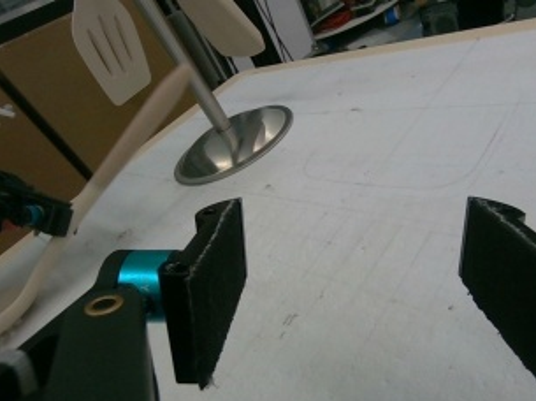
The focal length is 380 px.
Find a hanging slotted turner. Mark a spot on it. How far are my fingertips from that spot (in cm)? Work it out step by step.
Where the fingertips would meet: pixel (345, 232), depth ~ 11.2 cm
Hanging slotted turner: pixel (108, 39), depth ~ 36.9 cm
Ahead = object depth - fingertip depth = 36.9 - 11.2 = 25.7 cm
Right of the fingertips ~ -21.0 cm
Down from the fingertips ~ -17.3 cm
Distance = sqrt(ahead**2 + right**2 + down**2) = sqrt(25.7**2 + (-21.0)**2 + (-17.3)**2) = 37.4 cm
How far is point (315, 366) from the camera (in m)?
0.179
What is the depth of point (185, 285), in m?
0.068
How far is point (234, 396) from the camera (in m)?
0.184
